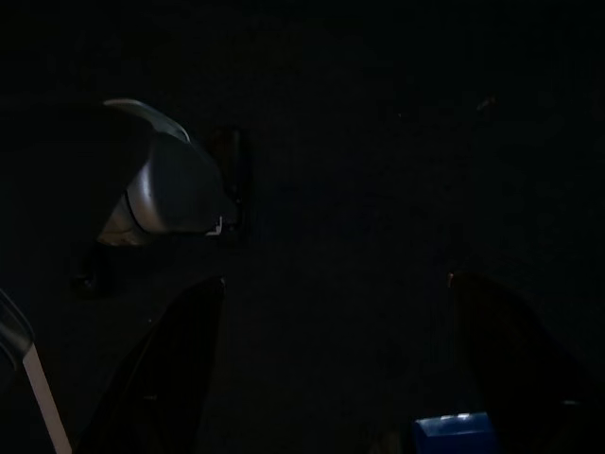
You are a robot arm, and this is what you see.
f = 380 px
Prompt: What depth would a depth sensor at the camera report for the point at (419, 185), in centimeters? Number only.
Response: 58.2

Prompt: dist the point at (586, 248) to the point at (165, 27), in centimeters? Number only.
Response: 72.6

Prompt: Could you tell me how far apart the point at (419, 185) and the point at (400, 105) really are, in centimeters? Number only.
Response: 12.4

Prompt: Find the depth of the point at (400, 105). [centimeters] Number only.
Response: 57.6

Prompt: Tell me how far into the scene the point at (431, 151) sits, measured from the camera. [centimeters] Number only.
Response: 57.7

Prompt: Give the depth of the point at (351, 314) relative to the camera. [centimeters] Number only.
Response: 61.2

